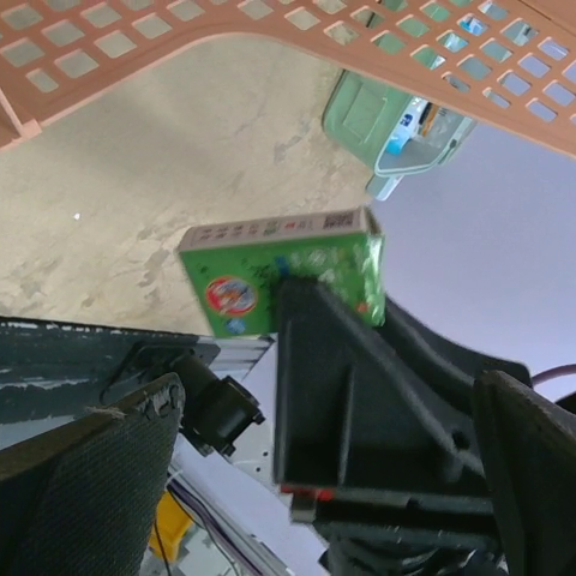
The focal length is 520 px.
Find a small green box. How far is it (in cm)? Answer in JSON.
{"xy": [238, 255], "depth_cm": 14.6}
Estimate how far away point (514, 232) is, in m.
0.90
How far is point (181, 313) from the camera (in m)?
0.62
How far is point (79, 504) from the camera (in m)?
0.09
